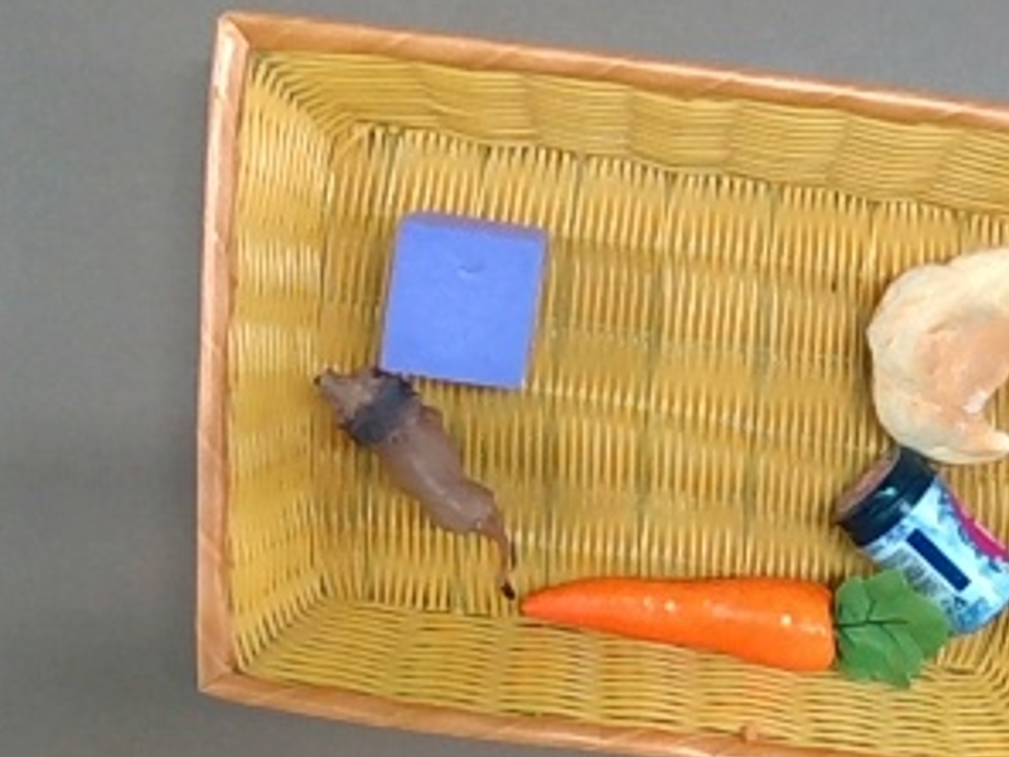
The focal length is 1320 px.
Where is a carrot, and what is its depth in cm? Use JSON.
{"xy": [772, 622], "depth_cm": 58.6}
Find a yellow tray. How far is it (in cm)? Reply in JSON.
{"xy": [724, 213], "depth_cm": 58.7}
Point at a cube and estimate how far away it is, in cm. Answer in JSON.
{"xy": [461, 322], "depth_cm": 53.1}
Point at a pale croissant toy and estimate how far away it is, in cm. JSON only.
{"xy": [952, 325], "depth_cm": 55.1}
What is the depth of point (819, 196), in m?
0.585
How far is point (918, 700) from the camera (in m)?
0.587
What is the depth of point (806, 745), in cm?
56.0
